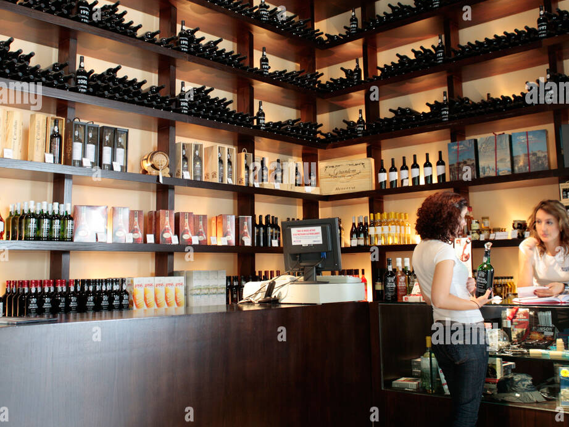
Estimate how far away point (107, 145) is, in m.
4.156
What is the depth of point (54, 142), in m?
3.934
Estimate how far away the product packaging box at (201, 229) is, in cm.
466.4
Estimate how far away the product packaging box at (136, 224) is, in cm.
427.3
